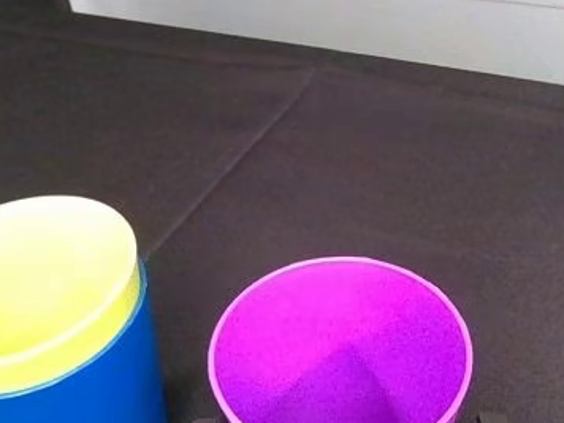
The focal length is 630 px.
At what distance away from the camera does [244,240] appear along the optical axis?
31.2 centimetres

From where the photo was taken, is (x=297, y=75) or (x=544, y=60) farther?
(x=544, y=60)

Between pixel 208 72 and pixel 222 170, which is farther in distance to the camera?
pixel 208 72

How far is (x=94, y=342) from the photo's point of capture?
6.05 inches

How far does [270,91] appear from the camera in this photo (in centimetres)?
43.1

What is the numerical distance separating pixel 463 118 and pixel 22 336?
286 mm

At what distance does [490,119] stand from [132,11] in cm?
67.7

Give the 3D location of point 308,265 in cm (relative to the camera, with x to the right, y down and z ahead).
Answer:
(0.7, 1.5, 17.2)

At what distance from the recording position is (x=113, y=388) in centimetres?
16.5

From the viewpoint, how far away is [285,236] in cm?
31.2

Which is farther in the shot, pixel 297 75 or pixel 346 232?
pixel 297 75

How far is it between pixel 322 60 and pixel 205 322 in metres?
0.256

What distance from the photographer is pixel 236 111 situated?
16.27 inches

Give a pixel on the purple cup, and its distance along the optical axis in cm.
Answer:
(342,400), 20.1 cm

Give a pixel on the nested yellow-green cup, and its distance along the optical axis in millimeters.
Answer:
(10, 289), 193 millimeters

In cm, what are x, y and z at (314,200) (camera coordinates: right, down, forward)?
(1.7, -0.6, 33.3)

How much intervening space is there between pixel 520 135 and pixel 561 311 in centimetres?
14.1

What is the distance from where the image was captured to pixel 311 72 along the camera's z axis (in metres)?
0.449

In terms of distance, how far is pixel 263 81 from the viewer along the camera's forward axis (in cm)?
44.4
